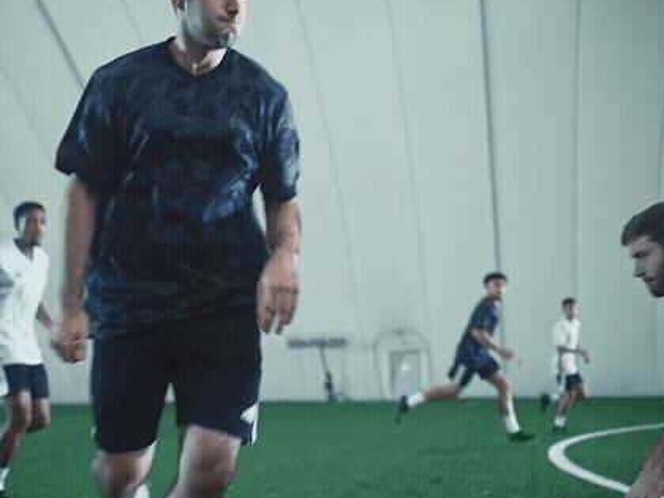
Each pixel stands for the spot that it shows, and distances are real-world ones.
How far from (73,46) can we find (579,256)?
11590mm

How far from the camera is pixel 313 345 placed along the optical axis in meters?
24.1

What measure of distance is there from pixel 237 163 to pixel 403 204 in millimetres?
18957

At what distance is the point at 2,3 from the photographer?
65.1 feet

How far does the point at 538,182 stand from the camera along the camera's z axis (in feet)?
71.5

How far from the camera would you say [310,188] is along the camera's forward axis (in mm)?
22128

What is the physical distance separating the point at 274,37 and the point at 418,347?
8.11 meters

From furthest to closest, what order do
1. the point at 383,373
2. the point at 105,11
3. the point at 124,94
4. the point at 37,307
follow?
the point at 383,373, the point at 105,11, the point at 37,307, the point at 124,94

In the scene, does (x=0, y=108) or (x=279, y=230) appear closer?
(x=279, y=230)

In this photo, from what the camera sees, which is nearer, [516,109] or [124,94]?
[124,94]

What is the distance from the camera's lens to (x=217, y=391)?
337 centimetres

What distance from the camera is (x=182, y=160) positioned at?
3.37 m

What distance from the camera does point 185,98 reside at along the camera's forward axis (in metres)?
3.40

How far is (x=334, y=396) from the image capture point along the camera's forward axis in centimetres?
2459

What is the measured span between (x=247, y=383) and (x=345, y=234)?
62.6 ft

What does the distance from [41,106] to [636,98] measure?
12320 millimetres

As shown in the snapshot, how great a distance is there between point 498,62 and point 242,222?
58.5 feet

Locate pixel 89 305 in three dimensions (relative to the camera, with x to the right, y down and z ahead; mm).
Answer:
(-849, 200, 3488)

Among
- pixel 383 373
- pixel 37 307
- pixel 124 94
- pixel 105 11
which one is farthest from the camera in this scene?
pixel 383 373

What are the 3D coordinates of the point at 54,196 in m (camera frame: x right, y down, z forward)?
(-6.32, -1.19, 22.64)

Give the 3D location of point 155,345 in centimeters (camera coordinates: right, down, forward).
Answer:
(-60, 33, 341)

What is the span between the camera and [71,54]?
20.3 metres

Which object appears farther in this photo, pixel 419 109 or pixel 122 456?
pixel 419 109
